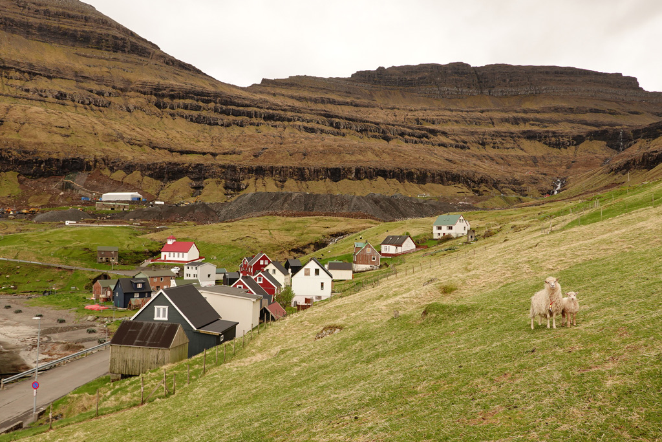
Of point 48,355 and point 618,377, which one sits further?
point 48,355

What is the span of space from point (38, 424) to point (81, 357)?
27.9 metres

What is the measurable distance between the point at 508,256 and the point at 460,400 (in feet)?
105

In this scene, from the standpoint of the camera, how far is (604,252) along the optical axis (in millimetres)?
30210

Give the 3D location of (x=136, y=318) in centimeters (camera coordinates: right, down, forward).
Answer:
(-2278, 1154, 4556)

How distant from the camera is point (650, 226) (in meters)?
32.1

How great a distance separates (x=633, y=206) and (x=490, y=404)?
49627 mm

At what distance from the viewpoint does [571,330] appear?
51.2 ft

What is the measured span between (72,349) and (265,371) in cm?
5212

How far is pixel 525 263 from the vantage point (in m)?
34.4

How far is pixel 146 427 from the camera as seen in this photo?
21.6 m

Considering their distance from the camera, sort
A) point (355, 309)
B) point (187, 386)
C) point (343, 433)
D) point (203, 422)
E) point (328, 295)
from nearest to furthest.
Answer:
1. point (343, 433)
2. point (203, 422)
3. point (187, 386)
4. point (355, 309)
5. point (328, 295)

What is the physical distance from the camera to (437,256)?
246ft

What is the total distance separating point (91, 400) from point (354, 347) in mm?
24765

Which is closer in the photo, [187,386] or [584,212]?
[187,386]

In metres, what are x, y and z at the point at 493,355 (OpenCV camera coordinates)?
(6.57, 5.46, 15.63)

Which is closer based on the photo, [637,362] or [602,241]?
[637,362]

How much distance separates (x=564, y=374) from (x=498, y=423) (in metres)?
2.99

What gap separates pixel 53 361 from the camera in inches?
2177

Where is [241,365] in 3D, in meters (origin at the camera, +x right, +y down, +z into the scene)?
(-7.21, 11.74, 31.21)

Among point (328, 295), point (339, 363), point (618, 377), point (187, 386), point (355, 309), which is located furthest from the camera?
point (328, 295)

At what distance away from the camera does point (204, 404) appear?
23.3m

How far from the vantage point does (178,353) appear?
4183 centimetres
